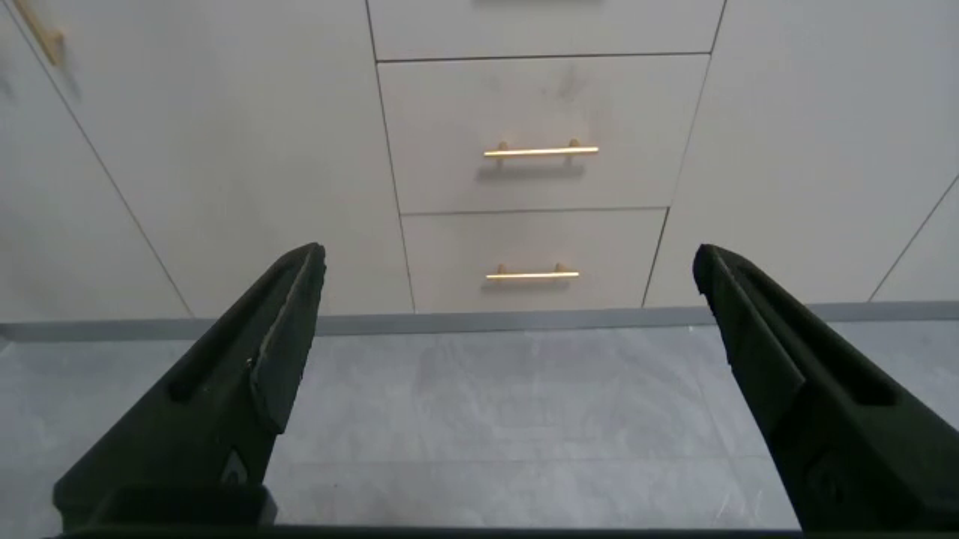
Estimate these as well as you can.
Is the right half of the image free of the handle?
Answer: Yes
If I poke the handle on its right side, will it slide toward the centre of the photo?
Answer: No
